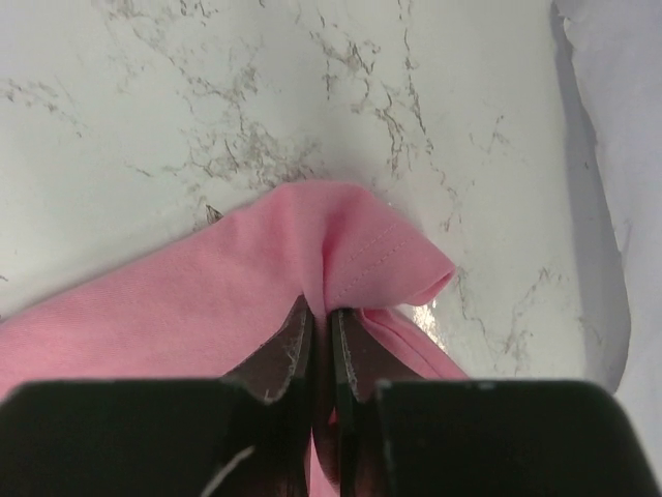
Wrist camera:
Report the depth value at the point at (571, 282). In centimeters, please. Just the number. 15.0
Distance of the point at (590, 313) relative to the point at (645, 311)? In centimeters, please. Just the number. 2.1
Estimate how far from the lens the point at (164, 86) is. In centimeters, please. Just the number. 13.7
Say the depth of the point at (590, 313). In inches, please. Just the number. 6.0
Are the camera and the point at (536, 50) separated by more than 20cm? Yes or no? No
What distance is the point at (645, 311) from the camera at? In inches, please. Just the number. 5.2
